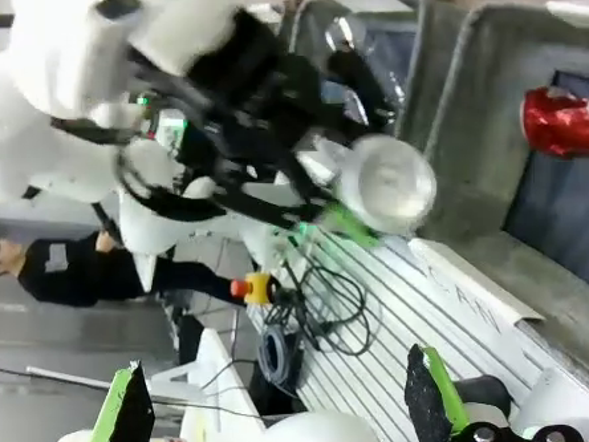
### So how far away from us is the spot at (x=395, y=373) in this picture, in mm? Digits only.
638

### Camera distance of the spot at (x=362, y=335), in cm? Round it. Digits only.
75

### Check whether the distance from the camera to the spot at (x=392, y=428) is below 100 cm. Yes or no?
Yes.

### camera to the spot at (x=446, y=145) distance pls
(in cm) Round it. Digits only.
41

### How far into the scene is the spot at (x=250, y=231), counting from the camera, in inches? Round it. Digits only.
39

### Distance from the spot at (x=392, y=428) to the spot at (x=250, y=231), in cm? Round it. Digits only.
51

